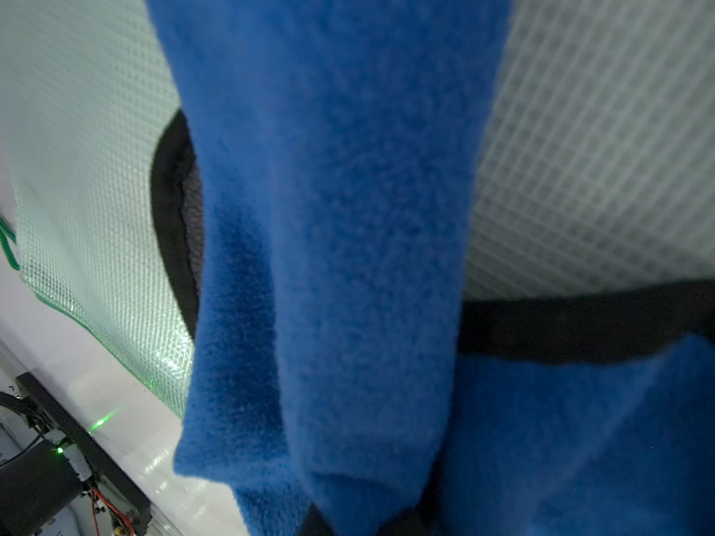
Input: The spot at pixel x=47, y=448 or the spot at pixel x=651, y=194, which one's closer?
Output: the spot at pixel x=651, y=194
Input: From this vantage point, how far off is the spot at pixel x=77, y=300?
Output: 0.181 m
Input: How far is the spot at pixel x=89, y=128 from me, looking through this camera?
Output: 0.109 m
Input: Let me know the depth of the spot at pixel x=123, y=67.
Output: 0.090 m
